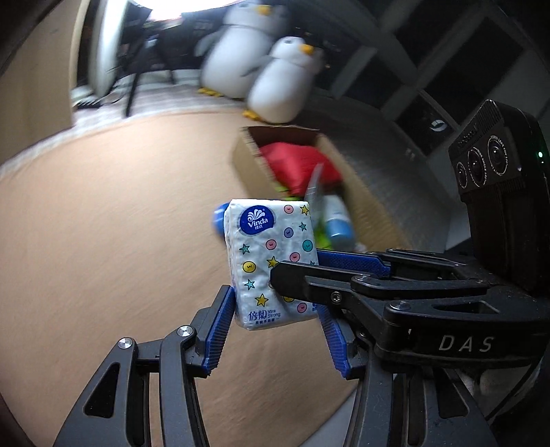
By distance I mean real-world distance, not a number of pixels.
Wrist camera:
The estimated distance from point <113, 156> to point <126, 238> is 14.2 centimetres.
Point <113, 156> lies at roughly 22.7 centimetres from the camera.
Out of point <321, 343> and point <308, 405>, closest to the camera is point <308, 405>.
The distance from the camera to point <356, 85> is 82.8 centimetres.
Comparing how far point <126, 238> and point <443, 186> are from the camera, the farther is point <443, 186>.
